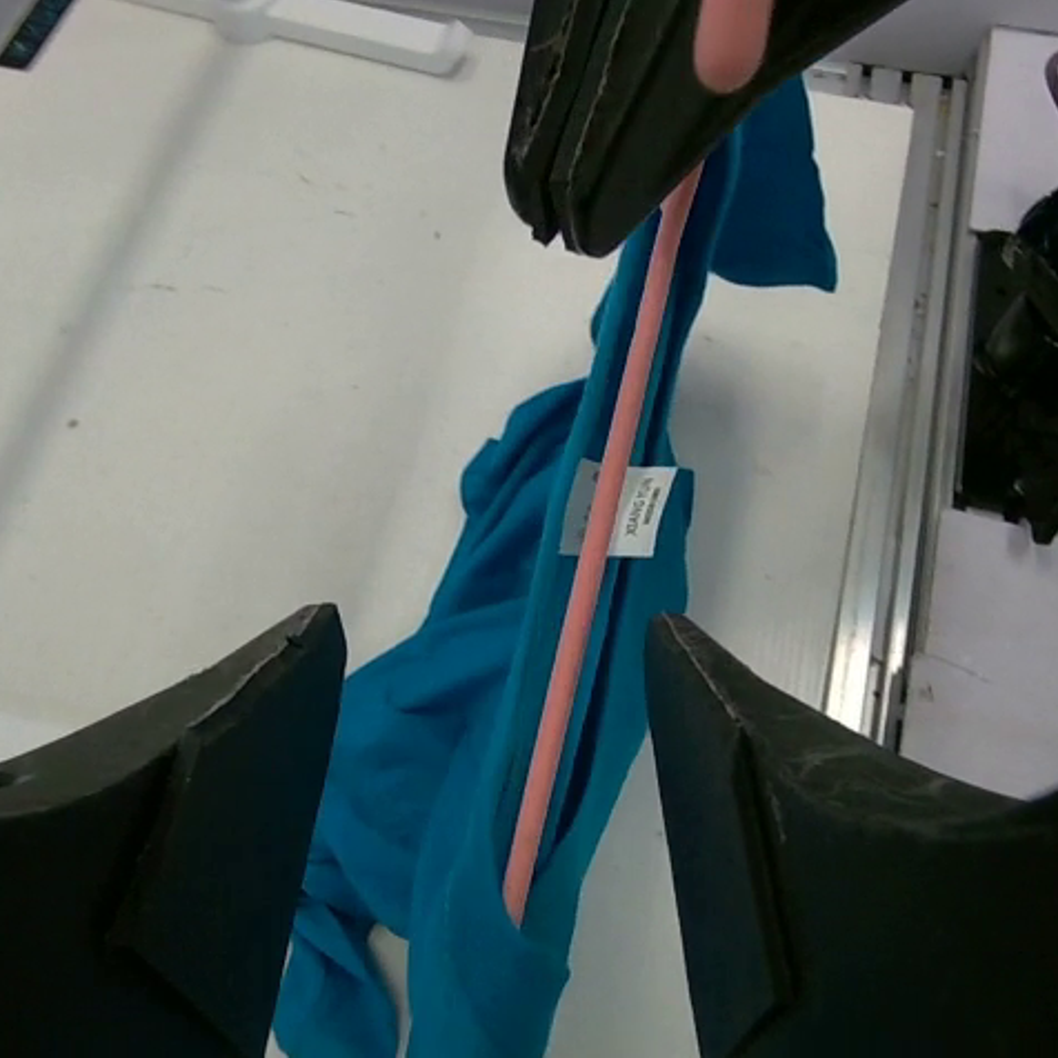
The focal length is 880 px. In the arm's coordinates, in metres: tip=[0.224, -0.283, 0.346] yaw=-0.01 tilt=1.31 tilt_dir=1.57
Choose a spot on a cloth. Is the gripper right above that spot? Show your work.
Cloth: at (436, 730)
Spot straight below the gripper: (535, 827)
Error right in the picture ≈ -0.048 m
Error up in the picture ≈ 0.043 m
Picture right, in the arm's axes = (cos(yaw), sin(yaw)) = (cos(-0.01), sin(-0.01)) = (1.000, -0.010)
Picture up, in the arm's axes = (-sin(yaw), cos(yaw)) = (0.010, 1.000)
Move = error right * picture right + error up * picture up = -0.048 * (1.000, -0.010) + 0.043 * (0.010, 1.000) = (-0.048, 0.043) m
Goal = tip + move = (0.224, -0.283) + (-0.048, 0.043) = (0.176, -0.240) m
Distance to move = sqrt((-0.048)^2 + 0.043^2) = 0.064 m
Lined up (within 0.02 m)? 0.064 >= 0.02, so no
